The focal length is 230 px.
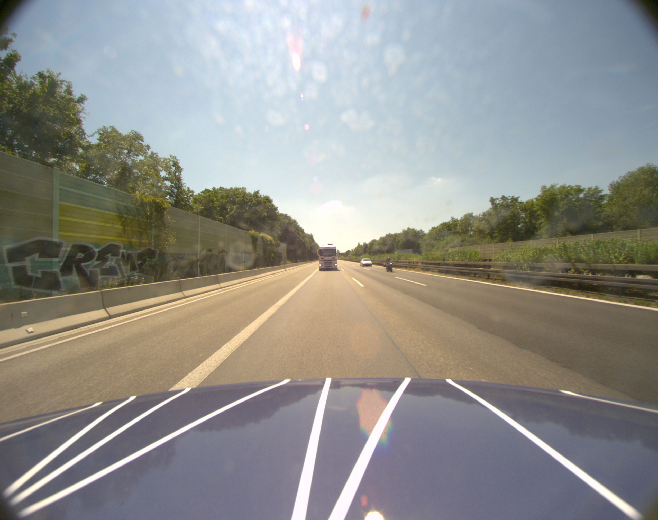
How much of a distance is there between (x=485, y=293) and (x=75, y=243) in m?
15.9

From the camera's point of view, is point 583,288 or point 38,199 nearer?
point 38,199

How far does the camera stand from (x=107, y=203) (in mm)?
9212

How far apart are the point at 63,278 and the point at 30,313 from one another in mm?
3319

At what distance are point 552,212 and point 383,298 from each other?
4346 centimetres

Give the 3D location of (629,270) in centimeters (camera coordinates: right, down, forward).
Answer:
(977, 34, 763)

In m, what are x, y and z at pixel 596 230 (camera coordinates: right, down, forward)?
(35.87, -3.94, 31.44)

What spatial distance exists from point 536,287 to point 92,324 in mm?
16926

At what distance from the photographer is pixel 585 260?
8.96m

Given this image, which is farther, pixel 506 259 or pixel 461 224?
pixel 461 224

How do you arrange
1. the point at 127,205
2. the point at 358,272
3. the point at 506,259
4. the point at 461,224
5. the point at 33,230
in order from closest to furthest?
the point at 33,230, the point at 127,205, the point at 506,259, the point at 358,272, the point at 461,224

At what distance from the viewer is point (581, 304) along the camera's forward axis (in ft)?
25.4

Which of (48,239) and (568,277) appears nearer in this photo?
(48,239)

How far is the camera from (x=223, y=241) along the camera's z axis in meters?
19.0

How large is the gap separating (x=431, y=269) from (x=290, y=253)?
50329mm

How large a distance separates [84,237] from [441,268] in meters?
21.9

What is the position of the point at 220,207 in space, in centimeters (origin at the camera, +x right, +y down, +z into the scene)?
(-1797, -862, 3888)

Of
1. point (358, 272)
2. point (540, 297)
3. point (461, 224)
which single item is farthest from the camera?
point (461, 224)

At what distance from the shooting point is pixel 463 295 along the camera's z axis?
989cm

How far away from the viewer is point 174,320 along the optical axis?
22.9 ft

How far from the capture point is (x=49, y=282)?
23.8ft

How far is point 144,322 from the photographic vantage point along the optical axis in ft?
22.5

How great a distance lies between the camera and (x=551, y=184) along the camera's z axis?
3724cm
